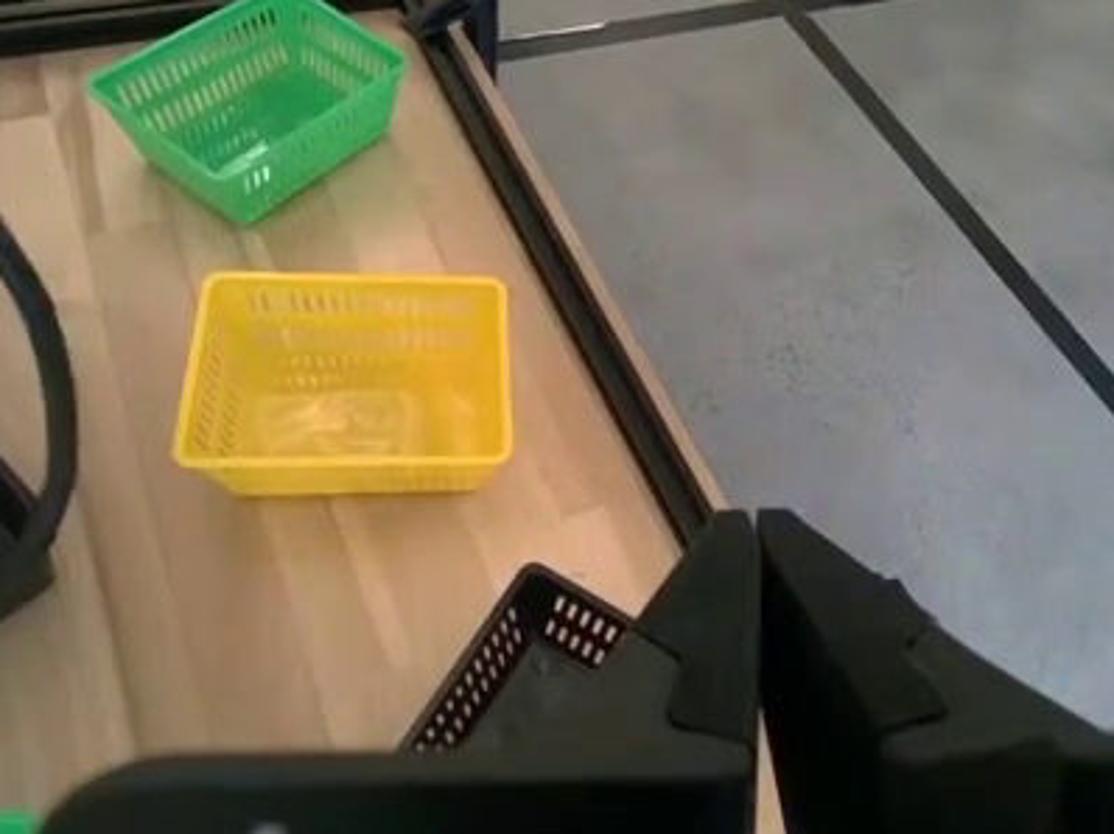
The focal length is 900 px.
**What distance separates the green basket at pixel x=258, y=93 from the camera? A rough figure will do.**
It's about 24 inches away.

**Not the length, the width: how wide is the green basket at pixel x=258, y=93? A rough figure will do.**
Somewhere near 6 inches.

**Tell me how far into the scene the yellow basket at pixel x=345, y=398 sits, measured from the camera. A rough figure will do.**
Close to 20 inches.

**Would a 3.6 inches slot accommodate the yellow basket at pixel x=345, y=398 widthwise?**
No.

